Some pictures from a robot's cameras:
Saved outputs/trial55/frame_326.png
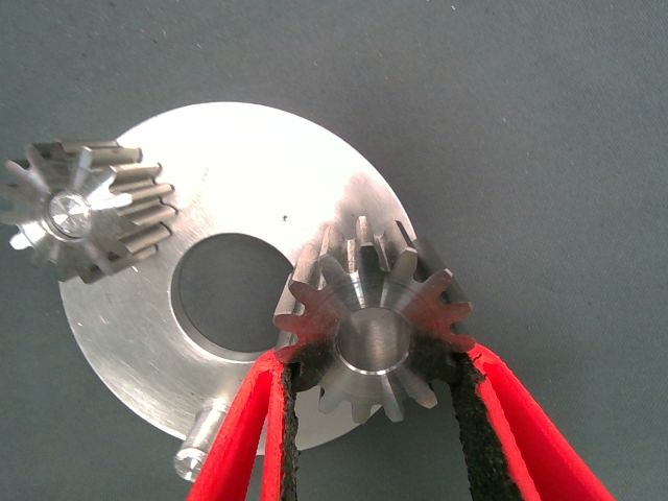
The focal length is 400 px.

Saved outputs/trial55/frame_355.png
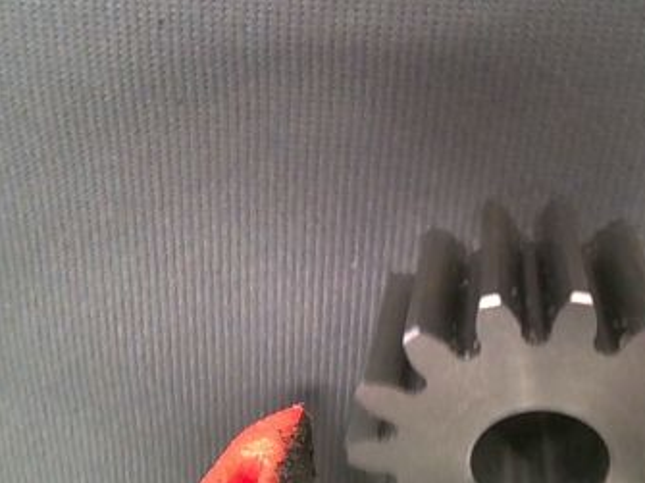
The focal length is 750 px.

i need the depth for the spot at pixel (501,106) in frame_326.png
Roughly 12.9 centimetres.
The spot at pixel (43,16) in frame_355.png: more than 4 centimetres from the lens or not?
Yes.
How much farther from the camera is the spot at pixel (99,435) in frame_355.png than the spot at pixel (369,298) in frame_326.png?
3.7 centimetres.
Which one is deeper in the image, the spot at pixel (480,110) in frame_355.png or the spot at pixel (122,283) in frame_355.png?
The spot at pixel (122,283) in frame_355.png.
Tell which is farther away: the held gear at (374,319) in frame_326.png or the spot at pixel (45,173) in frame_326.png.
The spot at pixel (45,173) in frame_326.png.
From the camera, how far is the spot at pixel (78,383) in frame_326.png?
Roughly 16.9 centimetres.
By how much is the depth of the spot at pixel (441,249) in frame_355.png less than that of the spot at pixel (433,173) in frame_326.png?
4.7 centimetres.
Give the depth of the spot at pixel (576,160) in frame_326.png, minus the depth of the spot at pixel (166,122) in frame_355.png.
3.8 centimetres.
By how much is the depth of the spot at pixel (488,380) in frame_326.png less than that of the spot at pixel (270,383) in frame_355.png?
2.9 centimetres.
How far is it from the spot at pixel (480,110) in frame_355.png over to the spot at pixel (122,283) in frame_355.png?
Roughly 5.3 centimetres.
